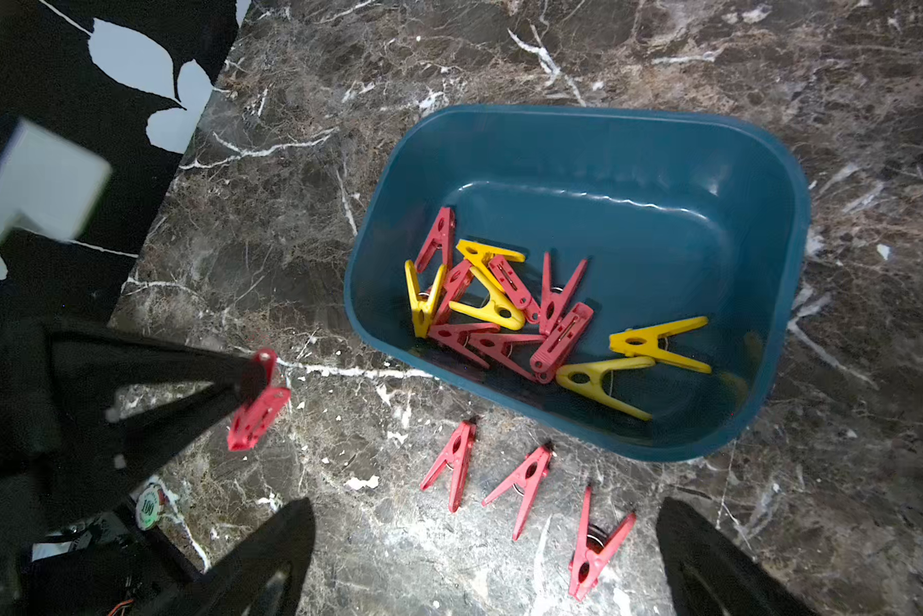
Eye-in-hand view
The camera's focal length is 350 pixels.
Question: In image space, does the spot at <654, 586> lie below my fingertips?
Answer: yes

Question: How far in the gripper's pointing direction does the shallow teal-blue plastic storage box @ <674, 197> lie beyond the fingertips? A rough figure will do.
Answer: approx. 174 mm

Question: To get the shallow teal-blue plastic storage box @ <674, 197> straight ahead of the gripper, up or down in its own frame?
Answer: up

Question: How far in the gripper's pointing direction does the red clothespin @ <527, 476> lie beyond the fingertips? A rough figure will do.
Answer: approx. 95 mm

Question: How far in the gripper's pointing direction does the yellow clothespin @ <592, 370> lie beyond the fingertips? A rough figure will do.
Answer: approx. 117 mm

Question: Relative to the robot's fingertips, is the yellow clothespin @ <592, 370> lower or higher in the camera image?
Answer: higher

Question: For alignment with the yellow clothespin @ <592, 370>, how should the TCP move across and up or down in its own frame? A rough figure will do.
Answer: right: 67 mm, down: 37 mm

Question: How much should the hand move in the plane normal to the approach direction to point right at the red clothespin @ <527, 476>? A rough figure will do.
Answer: right: 27 mm, down: 98 mm

